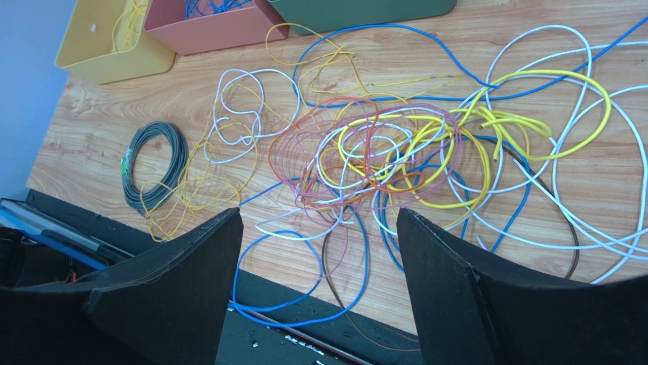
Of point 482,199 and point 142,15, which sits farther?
point 142,15

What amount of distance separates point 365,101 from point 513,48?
0.130m

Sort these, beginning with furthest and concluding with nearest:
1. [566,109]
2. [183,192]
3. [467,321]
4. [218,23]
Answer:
[183,192] → [218,23] → [566,109] → [467,321]

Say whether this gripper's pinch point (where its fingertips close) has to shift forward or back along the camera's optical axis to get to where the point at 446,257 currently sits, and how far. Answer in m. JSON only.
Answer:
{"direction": "back", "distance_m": 0.059}

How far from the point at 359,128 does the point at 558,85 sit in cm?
15.8

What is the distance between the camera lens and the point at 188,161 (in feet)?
1.348

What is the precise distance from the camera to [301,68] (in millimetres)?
366

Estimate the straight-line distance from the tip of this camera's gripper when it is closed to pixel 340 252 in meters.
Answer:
0.150

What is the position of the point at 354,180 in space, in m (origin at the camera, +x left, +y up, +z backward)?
(-0.031, 0.001, -0.301)

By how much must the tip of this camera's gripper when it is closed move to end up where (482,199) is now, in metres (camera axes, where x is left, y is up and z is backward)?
(-0.123, 0.003, -0.096)

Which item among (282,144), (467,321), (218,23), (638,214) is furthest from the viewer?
(218,23)

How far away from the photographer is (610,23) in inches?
9.44

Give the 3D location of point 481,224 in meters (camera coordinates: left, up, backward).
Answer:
(-0.121, -0.033, -0.244)

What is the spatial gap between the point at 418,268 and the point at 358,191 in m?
0.158

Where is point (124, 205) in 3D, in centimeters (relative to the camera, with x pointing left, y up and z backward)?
(27.3, -3.3, -45.3)

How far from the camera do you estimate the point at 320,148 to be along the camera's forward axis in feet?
1.042

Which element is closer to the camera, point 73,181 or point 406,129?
point 406,129

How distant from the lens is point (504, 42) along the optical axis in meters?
0.272

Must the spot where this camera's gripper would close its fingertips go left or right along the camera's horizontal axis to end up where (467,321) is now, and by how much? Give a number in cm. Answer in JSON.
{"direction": "right", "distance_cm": 3.6}

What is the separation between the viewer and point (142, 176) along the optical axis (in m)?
0.450

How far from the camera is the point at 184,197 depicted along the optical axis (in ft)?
1.313

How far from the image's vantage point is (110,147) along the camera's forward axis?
50.6 centimetres

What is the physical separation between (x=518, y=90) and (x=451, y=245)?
218 millimetres

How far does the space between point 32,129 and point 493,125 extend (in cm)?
80.5

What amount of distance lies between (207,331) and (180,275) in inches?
1.22

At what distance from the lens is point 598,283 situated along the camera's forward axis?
8.39 inches
